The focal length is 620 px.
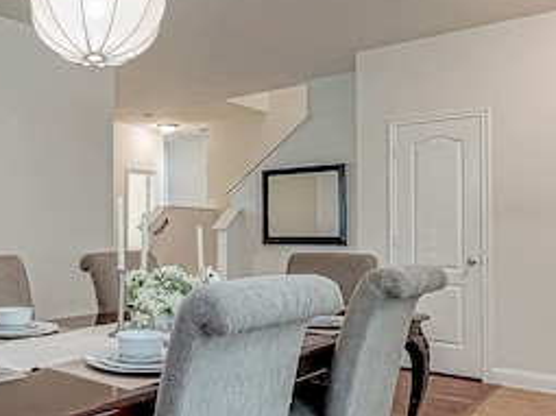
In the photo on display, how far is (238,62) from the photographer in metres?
5.58

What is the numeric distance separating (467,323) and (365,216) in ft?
3.64

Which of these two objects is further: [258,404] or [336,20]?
[336,20]

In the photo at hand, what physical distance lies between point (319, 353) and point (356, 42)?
3532 mm

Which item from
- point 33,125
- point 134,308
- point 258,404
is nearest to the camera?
point 258,404

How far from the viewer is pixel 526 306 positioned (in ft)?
15.8

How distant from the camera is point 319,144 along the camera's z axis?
6244mm

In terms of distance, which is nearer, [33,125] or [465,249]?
[33,125]

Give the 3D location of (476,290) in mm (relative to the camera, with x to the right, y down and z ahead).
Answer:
(1383, 616, 4967)

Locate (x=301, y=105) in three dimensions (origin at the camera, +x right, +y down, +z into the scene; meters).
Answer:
(0.24, -1.37, 8.64)

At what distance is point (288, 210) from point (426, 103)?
1.80 meters

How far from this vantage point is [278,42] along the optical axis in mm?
5066

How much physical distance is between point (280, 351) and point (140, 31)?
4.48 feet

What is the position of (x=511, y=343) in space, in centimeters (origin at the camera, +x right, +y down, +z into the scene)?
(158, 97, 485)

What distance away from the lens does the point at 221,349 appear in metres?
1.31

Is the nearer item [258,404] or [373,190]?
[258,404]

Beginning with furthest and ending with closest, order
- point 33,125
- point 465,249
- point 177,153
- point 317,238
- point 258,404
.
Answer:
point 177,153
point 317,238
point 465,249
point 33,125
point 258,404

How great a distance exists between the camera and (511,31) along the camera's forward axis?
191 inches

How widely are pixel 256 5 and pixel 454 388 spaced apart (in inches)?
116

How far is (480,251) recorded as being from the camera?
496 centimetres

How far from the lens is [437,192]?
16.8ft

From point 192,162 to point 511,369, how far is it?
6.81 m

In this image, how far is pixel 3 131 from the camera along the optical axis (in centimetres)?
395
